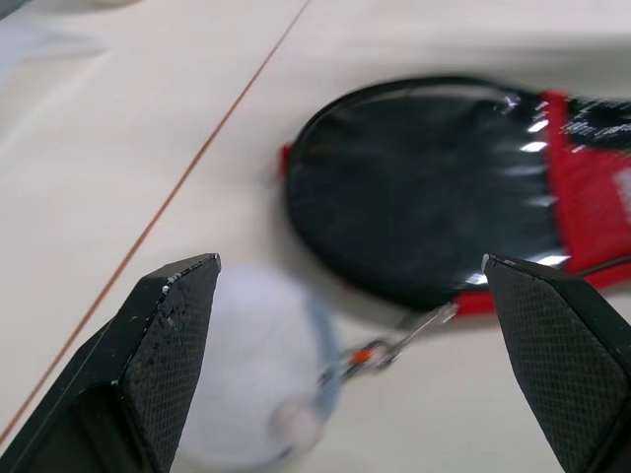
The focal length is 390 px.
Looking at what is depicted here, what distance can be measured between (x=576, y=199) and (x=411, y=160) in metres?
0.09

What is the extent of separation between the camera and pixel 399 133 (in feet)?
0.85

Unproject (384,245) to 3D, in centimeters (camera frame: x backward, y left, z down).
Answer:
(-20.4, -3.7, 0.4)

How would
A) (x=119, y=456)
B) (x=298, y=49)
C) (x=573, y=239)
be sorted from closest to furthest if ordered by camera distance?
1. (x=119, y=456)
2. (x=573, y=239)
3. (x=298, y=49)

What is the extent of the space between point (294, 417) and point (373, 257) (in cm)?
8.4

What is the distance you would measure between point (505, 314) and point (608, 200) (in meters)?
0.16

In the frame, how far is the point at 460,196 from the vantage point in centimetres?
22.1

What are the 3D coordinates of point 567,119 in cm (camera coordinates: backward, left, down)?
(-24.3, -16.0, -7.5)

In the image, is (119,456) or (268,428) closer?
(119,456)

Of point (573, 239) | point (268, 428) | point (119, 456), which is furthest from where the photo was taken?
point (573, 239)

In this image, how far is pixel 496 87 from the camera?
0.27 m

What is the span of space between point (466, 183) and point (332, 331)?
0.12m

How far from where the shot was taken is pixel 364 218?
8.52 inches

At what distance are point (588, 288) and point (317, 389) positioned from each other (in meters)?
0.13

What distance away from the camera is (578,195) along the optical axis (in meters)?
0.21

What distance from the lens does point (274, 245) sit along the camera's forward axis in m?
0.23

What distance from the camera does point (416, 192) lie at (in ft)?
0.74

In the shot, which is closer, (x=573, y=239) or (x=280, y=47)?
(x=573, y=239)

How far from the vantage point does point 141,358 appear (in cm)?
6.1

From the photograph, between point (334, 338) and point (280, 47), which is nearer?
point (334, 338)

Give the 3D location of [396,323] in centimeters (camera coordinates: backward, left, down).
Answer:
(-19.0, -4.1, 4.2)

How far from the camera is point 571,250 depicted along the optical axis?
19.2 cm
